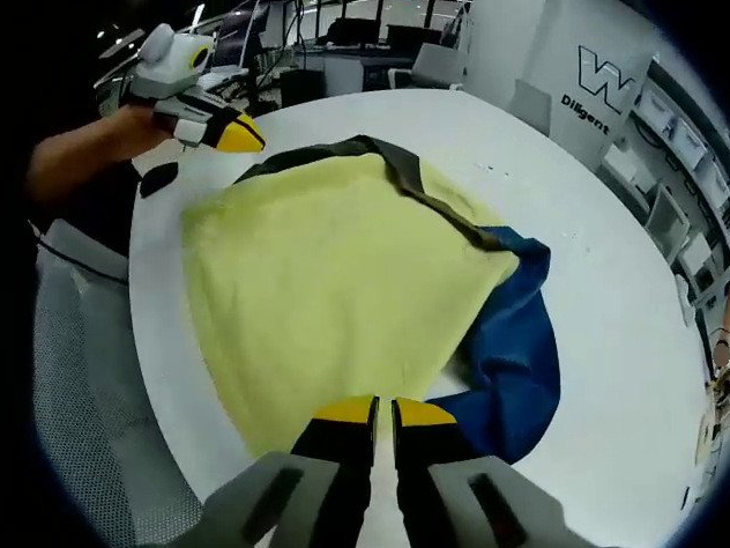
Input: How far does pixel (211, 295) lie from the point of view of this shot, in mm? No need to be exact. Number only.
Output: 186
Input: Depth of pixel (216, 369) from the viewer, in mm? No need to be exact. Number only.
Output: 160
Input: In this image, is pixel (519, 420) over 70 millimetres away from the camera? Reply YES or NO.
Output: YES
Input: From the camera, how far is pixel (433, 353), in mm? No need to be exact. Number only.
Output: 157
Input: Which lies at the greater depth: pixel (207, 459) or pixel (555, 187)?
Output: pixel (555, 187)
